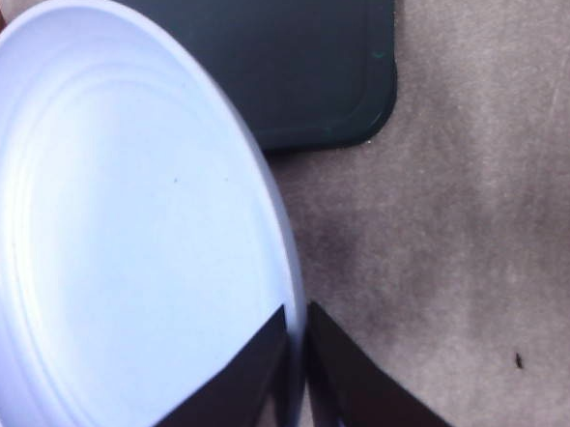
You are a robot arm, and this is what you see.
Is the spot at column 559, row 299 nearer the camera than the spot at column 307, row 31, or is it the reverse? Return JSON.

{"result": "spot at column 559, row 299"}

How far is the spot at column 371, row 103 from where the picture was taken in metres? Return JSON.

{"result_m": 0.198}

Tell me whether the spot at column 373, row 373 is closer to the camera than the spot at column 456, row 93. Return JSON.

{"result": true}

For this image, determine the depth of the spot at column 546, row 103. Use metres. Return JSON.

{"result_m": 0.168}

